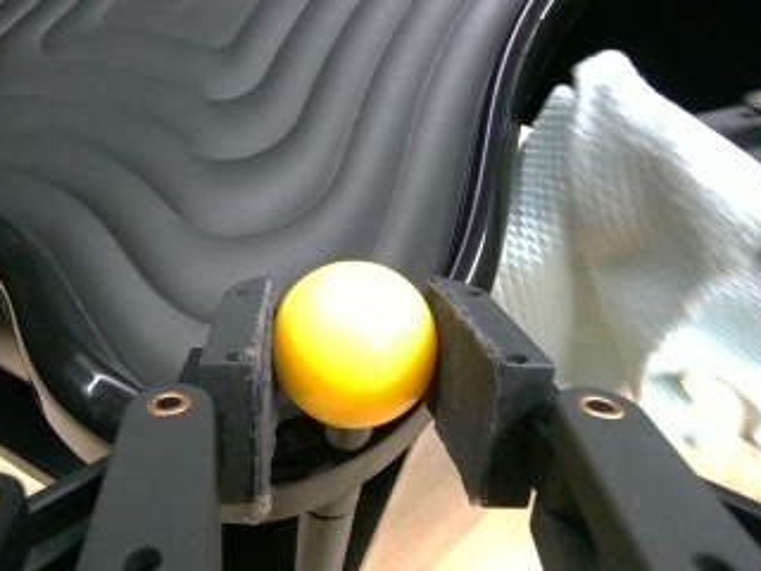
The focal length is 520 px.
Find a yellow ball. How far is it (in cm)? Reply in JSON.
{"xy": [353, 317], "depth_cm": 8.4}
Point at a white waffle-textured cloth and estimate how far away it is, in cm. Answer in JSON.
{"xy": [655, 279], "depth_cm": 13.0}
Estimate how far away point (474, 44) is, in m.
0.188
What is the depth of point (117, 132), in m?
0.171
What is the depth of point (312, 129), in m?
0.172
